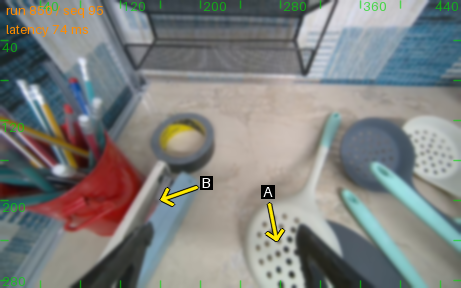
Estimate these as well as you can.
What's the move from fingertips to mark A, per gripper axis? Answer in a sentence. I'd say 5.9 centimetres to the right, 8.3 centimetres down and 4.9 centimetres forward.
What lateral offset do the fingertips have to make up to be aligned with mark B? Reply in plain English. 7.9 centimetres to the left to line up with mark B.
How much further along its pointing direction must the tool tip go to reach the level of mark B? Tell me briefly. 9.2 centimetres forward.
